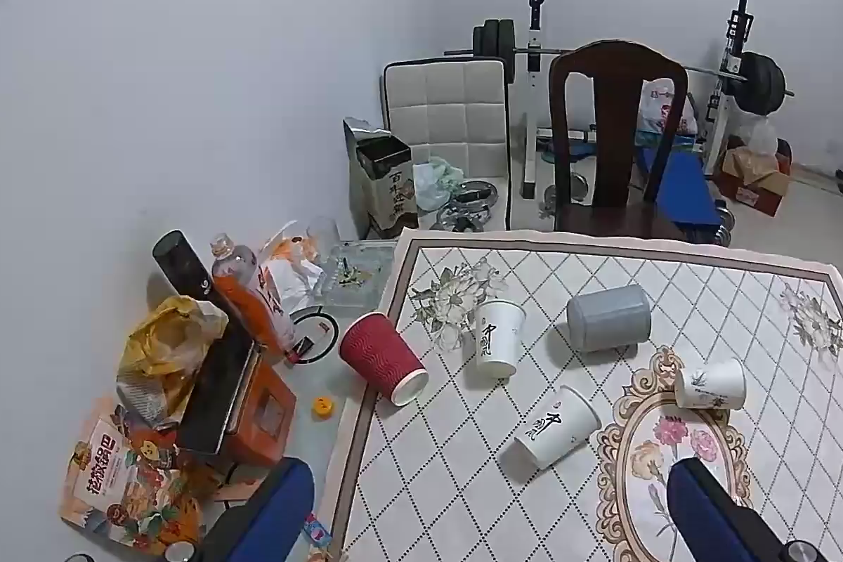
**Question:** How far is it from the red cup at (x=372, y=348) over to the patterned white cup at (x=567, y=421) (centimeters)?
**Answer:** 26.6 cm

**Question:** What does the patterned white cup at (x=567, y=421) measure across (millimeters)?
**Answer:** 65 mm

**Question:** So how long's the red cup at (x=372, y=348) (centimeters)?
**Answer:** 12.9 cm

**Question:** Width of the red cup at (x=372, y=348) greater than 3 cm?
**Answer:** Yes

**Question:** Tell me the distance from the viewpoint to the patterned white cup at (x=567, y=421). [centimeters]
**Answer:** 49.4 cm

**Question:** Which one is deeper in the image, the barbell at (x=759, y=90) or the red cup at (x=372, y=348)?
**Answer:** The barbell

